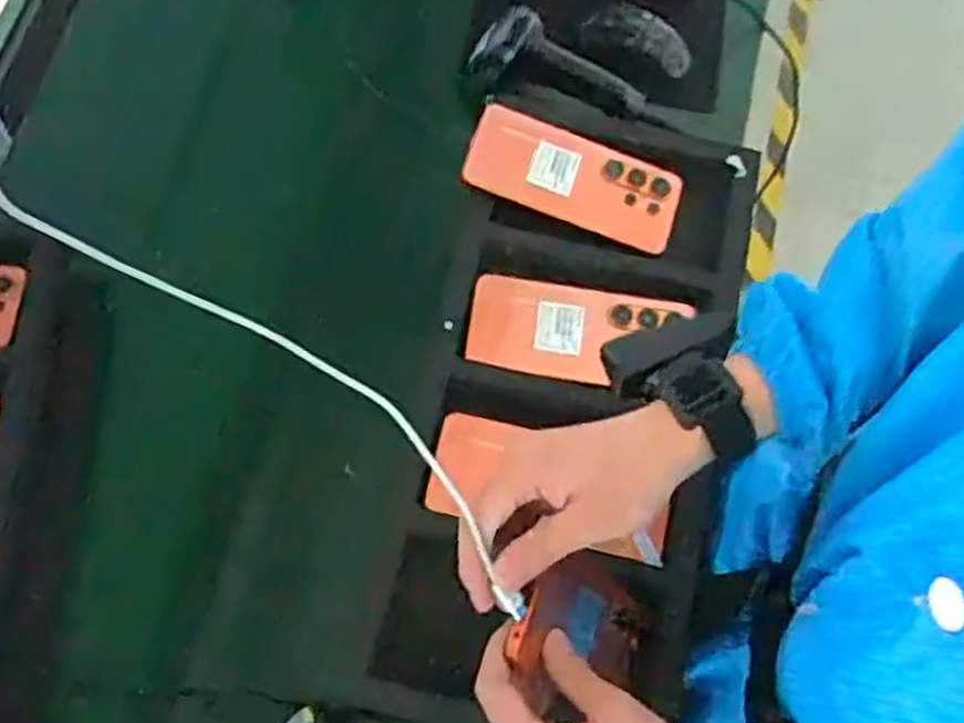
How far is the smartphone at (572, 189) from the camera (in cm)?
68.6
